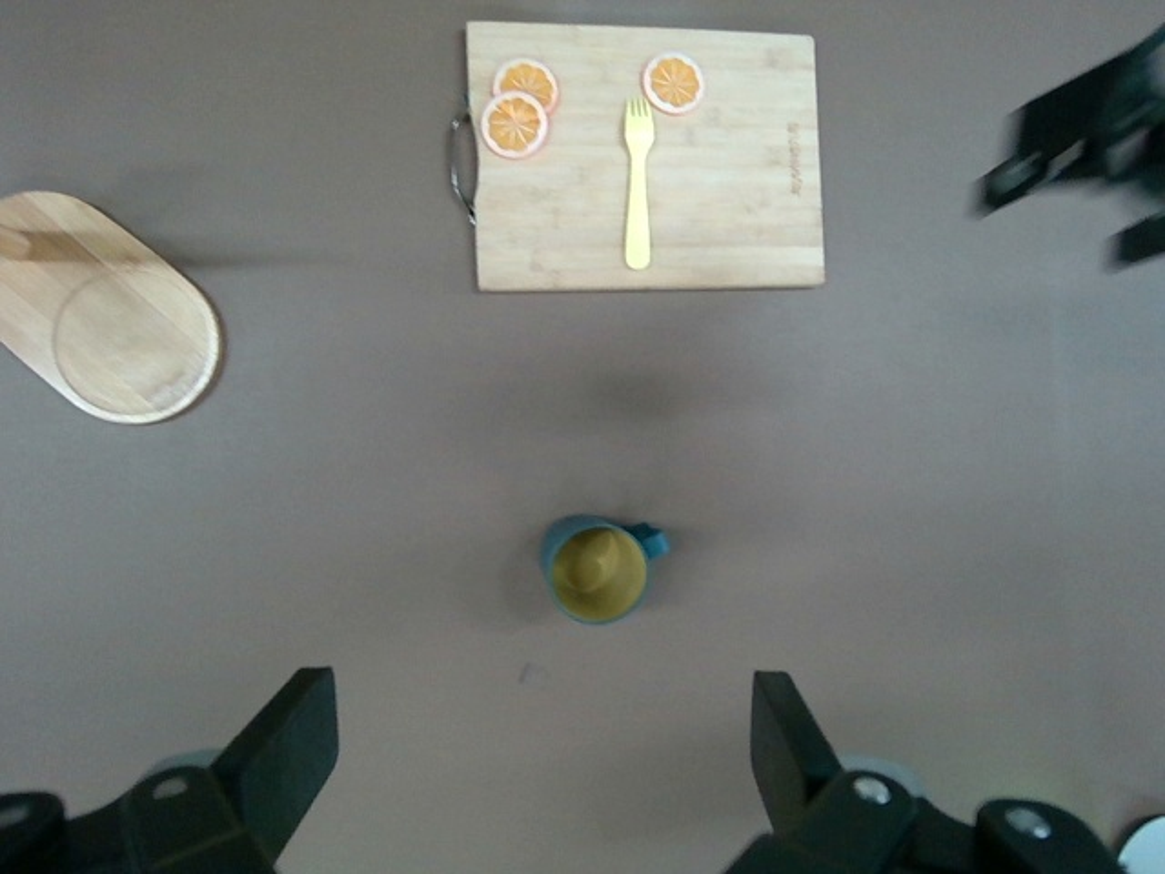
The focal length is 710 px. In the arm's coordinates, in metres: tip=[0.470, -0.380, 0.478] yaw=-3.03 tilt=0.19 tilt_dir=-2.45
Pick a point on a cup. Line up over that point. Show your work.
Cup: at (596, 559)
Spot straight below the gripper: (491, 524)
Offset right in the image: about 0.088 m
Offset up in the image: about -0.029 m
Image right, in the arm's axes = (cos(yaw), sin(yaw)) = (cos(-3.03), sin(-3.03)) = (-0.994, -0.111)
Image up, in the arm's axes = (-sin(yaw), cos(yaw)) = (0.111, -0.994)
Move = offset right * image right + offset up * image up = 0.088 * (-0.994, -0.111) + (-0.029) * (0.111, -0.994) = (-0.091, 0.019) m
New position = tip + move = (0.470, -0.380) + (-0.091, 0.019) = (0.379, -0.361) m
Distance to move = sqrt((-0.091)^2 + 0.019^2) = 0.093 m
Already lined up (within 0.02 m)? 0.093 >= 0.02, so no
